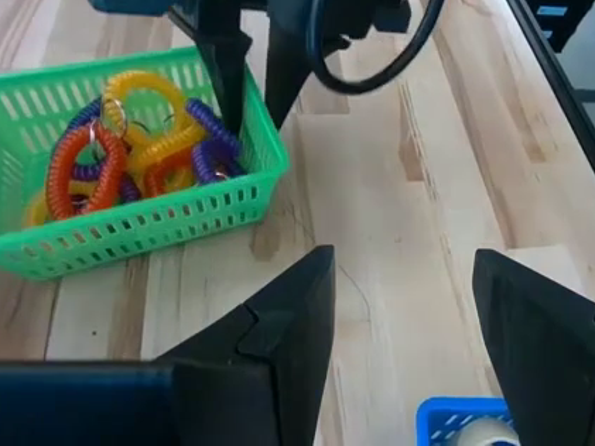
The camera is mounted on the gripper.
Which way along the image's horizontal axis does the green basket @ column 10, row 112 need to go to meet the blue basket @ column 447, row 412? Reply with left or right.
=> right
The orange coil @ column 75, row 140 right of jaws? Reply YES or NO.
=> NO
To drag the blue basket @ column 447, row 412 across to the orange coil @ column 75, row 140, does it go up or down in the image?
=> up
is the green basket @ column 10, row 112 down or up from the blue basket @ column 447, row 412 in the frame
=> up
